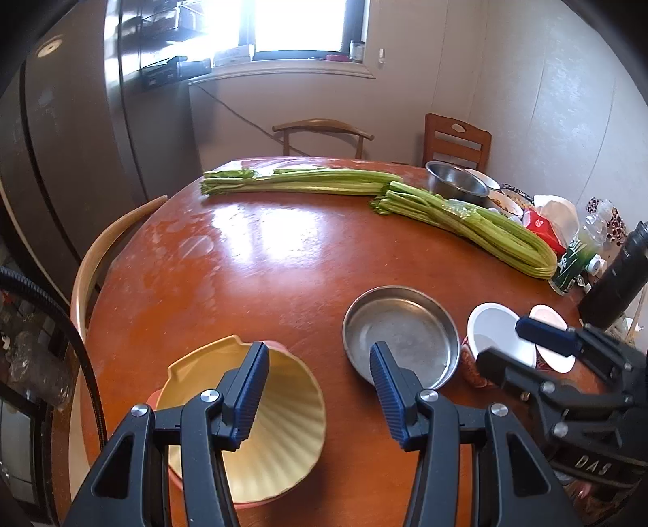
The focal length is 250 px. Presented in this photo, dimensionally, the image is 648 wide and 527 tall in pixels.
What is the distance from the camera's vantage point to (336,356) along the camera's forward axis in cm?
25.8

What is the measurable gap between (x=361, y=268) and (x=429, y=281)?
0.344 ft

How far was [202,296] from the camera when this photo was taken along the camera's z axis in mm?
295

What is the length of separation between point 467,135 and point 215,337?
1.375 m

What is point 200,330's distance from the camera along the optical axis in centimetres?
26.3

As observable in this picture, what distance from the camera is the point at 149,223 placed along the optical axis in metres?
0.394

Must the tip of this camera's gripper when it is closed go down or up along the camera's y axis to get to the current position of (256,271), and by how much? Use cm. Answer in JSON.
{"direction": "up", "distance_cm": 5.0}

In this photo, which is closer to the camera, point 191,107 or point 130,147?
point 130,147

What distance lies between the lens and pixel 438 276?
35.0 centimetres

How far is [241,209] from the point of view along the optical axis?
1.406ft

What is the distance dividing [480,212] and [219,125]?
1.225m

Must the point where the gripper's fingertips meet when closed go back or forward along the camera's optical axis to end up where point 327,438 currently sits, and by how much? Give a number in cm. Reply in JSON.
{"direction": "forward", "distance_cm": 6.9}

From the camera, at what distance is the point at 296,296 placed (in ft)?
1.008

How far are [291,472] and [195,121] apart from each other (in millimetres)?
1394

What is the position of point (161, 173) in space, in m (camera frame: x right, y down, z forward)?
(-0.617, -0.423, 0.745)

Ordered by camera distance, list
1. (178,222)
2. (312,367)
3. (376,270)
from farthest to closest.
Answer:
1. (178,222)
2. (376,270)
3. (312,367)

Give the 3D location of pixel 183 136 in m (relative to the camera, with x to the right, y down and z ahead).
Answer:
(-0.637, -0.678, 0.868)

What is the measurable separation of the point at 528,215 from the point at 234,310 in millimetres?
609

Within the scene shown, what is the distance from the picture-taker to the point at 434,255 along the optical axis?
0.382 m

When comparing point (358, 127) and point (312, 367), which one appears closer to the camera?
point (312, 367)

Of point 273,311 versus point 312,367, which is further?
point 273,311

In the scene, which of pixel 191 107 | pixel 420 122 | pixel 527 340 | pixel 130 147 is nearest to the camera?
pixel 527 340

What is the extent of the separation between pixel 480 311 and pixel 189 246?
42.1 cm

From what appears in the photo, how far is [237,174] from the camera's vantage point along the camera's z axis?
0.445 m

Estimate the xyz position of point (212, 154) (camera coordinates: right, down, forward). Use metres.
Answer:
(-0.585, -0.690, 1.115)

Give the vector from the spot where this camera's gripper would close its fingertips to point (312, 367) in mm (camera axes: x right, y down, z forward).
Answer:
(-10, 53, 117)

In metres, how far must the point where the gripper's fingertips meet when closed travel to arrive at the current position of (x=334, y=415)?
0.126
